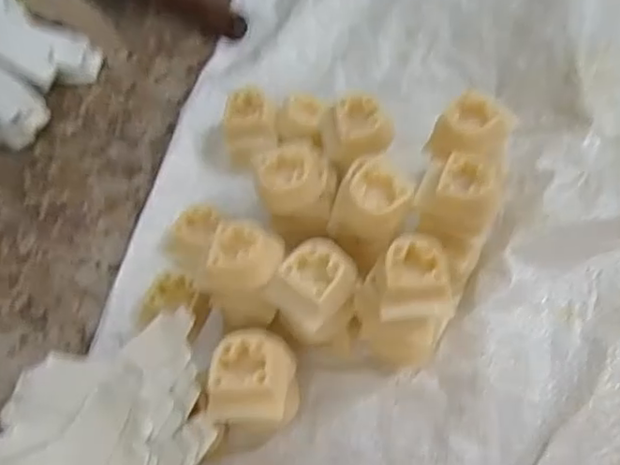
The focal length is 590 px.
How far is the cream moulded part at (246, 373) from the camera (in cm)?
29.6
